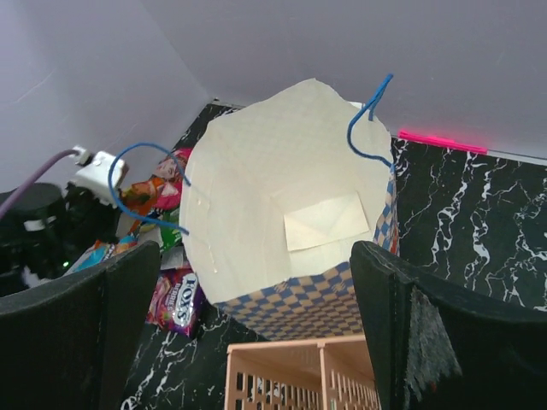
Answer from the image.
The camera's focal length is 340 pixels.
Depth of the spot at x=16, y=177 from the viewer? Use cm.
70.8 centimeters
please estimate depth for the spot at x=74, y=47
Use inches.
28.1 inches
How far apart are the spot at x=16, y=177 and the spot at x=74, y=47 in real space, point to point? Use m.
0.304 meters
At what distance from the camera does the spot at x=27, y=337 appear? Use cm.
6.3 centimeters
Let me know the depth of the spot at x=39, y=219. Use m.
0.380 meters
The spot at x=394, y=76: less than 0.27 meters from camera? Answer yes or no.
no
